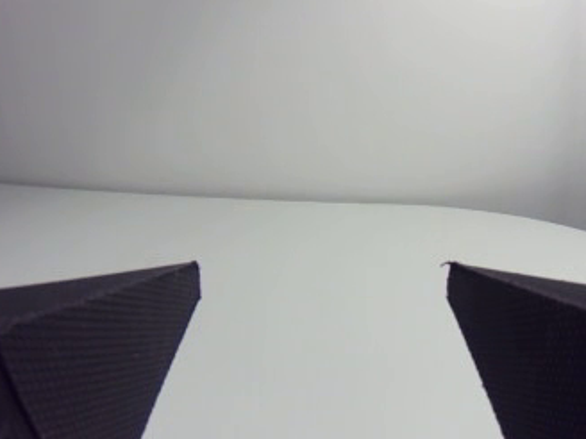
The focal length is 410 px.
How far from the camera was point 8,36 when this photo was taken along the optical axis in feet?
2.509

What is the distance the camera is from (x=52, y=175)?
878 mm

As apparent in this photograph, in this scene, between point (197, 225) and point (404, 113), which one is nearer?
point (197, 225)

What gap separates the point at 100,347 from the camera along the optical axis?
0.068 m

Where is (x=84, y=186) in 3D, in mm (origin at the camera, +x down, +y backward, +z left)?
(-65, -875, 495)

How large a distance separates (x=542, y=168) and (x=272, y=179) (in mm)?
573

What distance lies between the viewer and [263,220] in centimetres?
70.2

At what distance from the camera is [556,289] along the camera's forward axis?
68 mm

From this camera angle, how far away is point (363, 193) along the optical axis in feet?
2.648

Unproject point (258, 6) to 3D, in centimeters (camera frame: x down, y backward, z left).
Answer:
(-40.0, -69.4, 7.3)

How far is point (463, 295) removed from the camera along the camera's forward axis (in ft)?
0.337

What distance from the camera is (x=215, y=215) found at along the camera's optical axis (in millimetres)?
728

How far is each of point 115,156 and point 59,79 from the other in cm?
23.3

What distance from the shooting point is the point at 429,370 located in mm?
334

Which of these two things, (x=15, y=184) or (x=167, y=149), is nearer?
(x=167, y=149)

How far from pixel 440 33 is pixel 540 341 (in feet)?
2.463

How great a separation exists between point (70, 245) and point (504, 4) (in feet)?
2.940

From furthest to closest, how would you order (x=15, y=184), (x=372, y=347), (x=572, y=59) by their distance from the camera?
(x=15, y=184) > (x=572, y=59) > (x=372, y=347)

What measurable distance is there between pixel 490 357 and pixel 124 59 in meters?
0.865

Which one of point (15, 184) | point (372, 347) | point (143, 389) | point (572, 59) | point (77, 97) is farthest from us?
point (15, 184)

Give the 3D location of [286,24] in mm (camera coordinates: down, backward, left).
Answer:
(-365, -702, 17)

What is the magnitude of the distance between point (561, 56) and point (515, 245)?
1.423 ft

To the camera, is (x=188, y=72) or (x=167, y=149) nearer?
(x=188, y=72)
